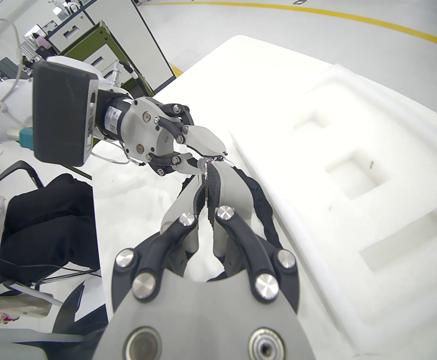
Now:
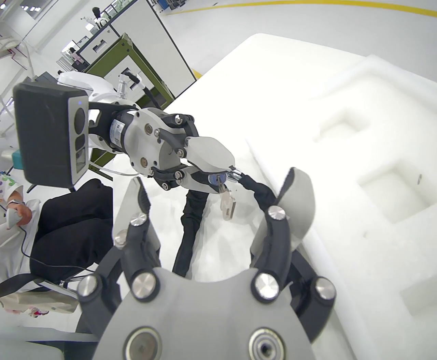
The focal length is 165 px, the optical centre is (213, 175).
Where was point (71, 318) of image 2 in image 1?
[43, 322]
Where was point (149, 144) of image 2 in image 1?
[147, 131]
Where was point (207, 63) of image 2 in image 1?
[185, 58]
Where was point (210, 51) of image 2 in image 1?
[188, 47]
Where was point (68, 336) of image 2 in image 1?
[48, 337]
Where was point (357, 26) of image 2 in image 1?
[327, 34]
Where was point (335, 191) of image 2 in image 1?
[306, 176]
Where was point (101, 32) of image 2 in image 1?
[74, 18]
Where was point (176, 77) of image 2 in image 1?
[155, 71]
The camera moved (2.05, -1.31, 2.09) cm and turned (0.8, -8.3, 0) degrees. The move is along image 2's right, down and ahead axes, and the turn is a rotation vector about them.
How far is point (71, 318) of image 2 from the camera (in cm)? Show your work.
In image 1: (43, 322)
Lens distortion: too large to triangulate
Depth ≈ 99.6 cm
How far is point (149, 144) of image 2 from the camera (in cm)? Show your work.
In image 1: (147, 131)
Lens distortion: small
With the camera's turn undone = (147, 131) rotated by (-0.8, 8.3, 0) degrees = (174, 135)
Disparity in x = 174 - 149 = 25 px
Pixels from centre = 174 - 213 = -39 px
Depth = (focal length · move right - pixels from centre · move ahead) / disparity = (165 · 2.05 - (-39) · 2.09) / 25 = (338.25 - (-81.51)) / 25 = 419.76 / 25 = 16.8 cm
